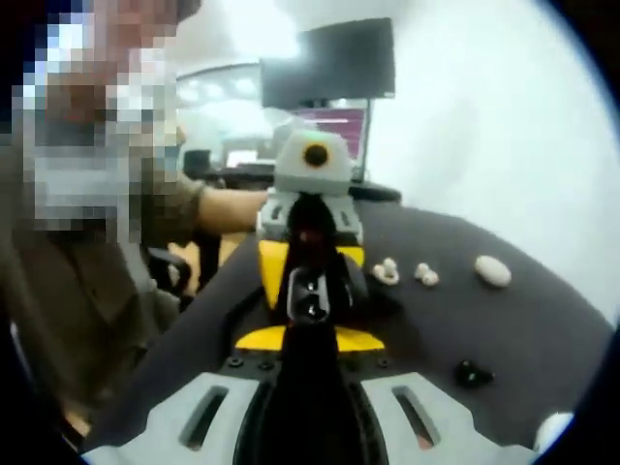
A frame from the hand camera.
- What's farther from the viewpoint: point (x=367, y=150) or the dark monitor at pixel (x=329, y=64)?
(1) the dark monitor at pixel (x=329, y=64) (2) point (x=367, y=150)
- 2
- The lit screen at pixel (x=334, y=125) and the dark monitor at pixel (x=329, y=64): distance?
(1) 0.506 m (2) 0.266 m
- 2
- Estimate how far point (x=335, y=100) lies from point (x=333, y=110) in the physical scene.
(1) 0.109 m (2) 0.059 m
- 2
- Distance of the lit screen at pixel (x=334, y=125) from the lens?
(1) 0.200 m (2) 0.721 m (3) 0.380 m (4) 0.106 m
- 2
